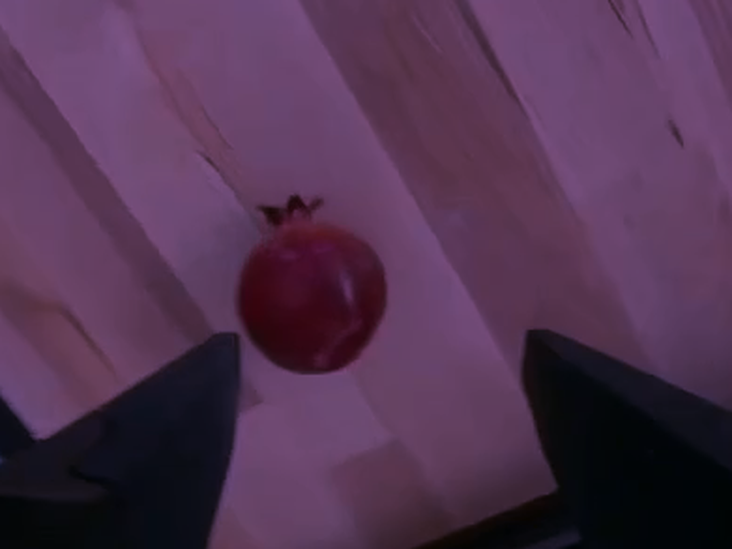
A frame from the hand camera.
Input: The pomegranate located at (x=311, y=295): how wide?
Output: 4.5 cm
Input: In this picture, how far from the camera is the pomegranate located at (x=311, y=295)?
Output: The depth is 17.7 cm.
